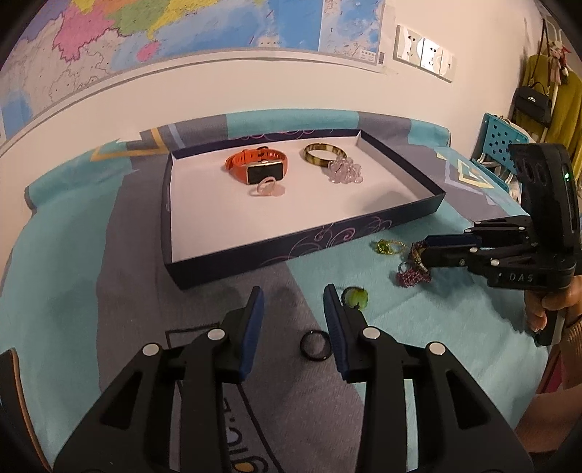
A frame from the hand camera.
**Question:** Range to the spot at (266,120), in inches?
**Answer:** 13.1 inches

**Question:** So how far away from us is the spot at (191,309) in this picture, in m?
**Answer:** 0.139 meters

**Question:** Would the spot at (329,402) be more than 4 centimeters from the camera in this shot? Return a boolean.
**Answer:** true

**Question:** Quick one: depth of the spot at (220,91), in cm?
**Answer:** 28.6 centimeters

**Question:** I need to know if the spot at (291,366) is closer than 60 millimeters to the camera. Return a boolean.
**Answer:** false

